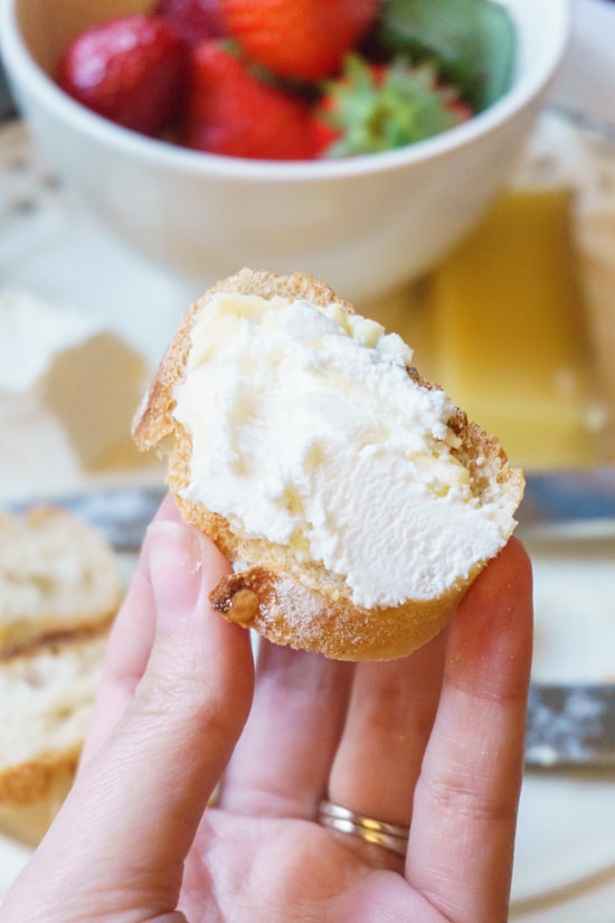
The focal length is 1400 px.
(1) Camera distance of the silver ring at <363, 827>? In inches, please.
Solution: Roughly 11.7 inches from the viewpoint.
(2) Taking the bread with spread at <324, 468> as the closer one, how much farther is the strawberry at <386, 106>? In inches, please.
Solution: 4.4 inches behind.
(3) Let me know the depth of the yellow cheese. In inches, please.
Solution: It's about 15.6 inches away.
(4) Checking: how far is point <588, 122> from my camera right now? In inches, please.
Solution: Estimated at 17.8 inches.
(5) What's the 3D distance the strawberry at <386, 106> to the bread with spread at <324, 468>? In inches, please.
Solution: About 5.8 inches.
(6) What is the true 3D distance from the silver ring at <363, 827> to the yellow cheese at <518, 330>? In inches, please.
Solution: roughly 6.3 inches
